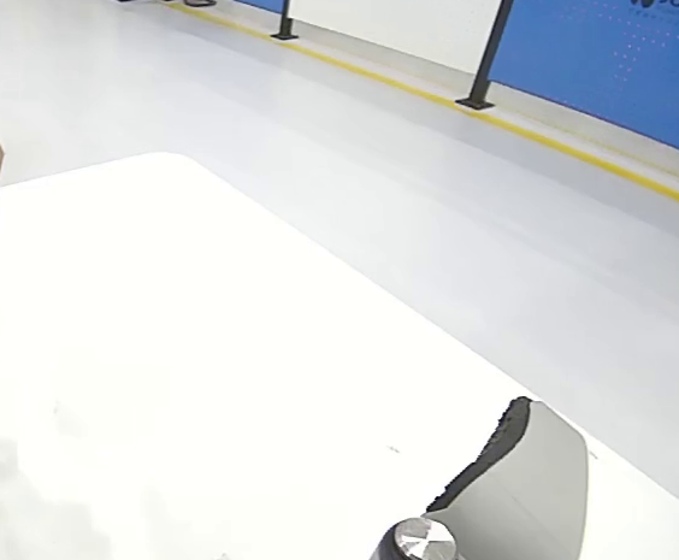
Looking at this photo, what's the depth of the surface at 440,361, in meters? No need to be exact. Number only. 0.6
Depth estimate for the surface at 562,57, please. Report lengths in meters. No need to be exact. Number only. 2.9
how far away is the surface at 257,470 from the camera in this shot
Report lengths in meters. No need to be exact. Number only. 0.4
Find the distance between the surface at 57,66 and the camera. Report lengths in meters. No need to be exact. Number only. 3.1
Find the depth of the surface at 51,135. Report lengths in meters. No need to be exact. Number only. 2.3
